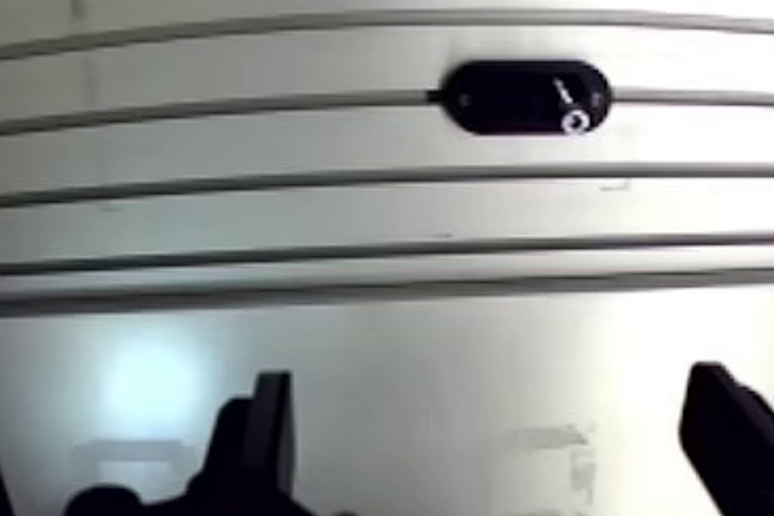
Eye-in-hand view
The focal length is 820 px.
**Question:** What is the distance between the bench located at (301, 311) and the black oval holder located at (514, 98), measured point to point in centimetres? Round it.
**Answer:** 19

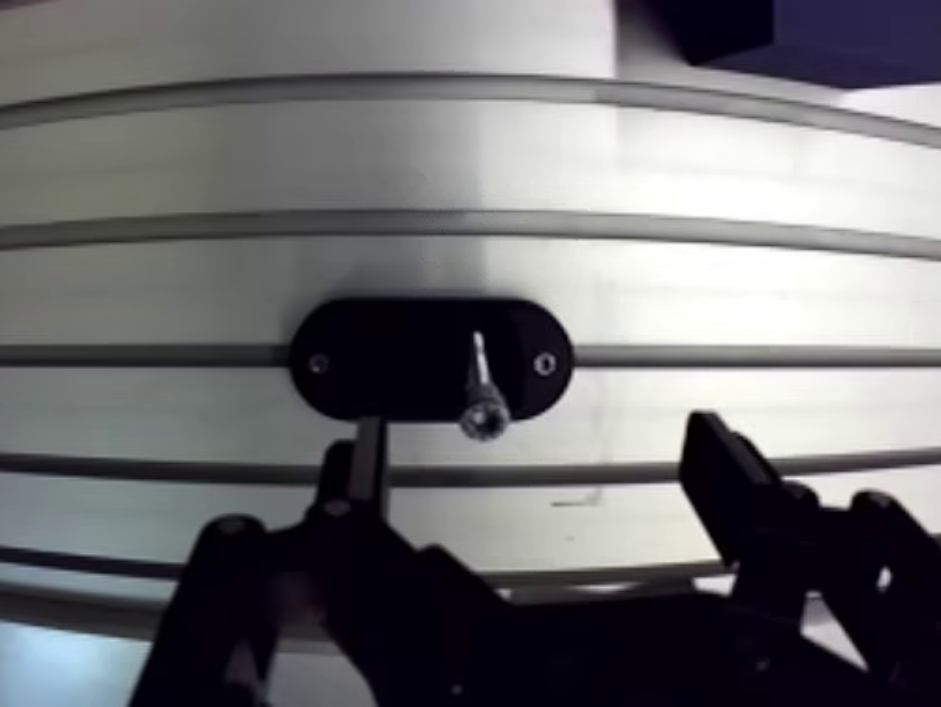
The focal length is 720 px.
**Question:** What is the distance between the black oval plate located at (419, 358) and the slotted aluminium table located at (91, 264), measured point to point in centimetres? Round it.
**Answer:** 13

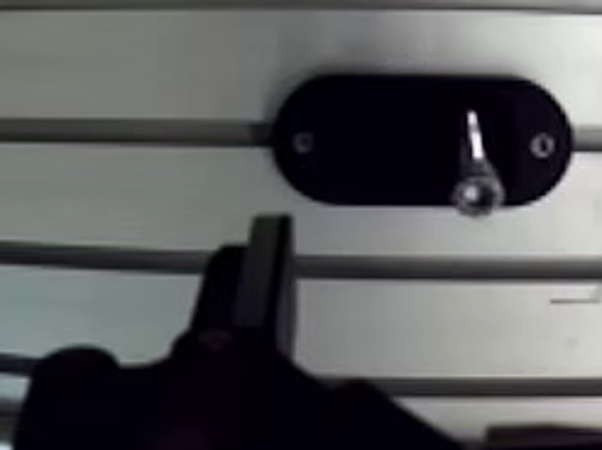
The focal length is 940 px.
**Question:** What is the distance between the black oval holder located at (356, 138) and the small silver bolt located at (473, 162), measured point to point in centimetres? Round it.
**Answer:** 5

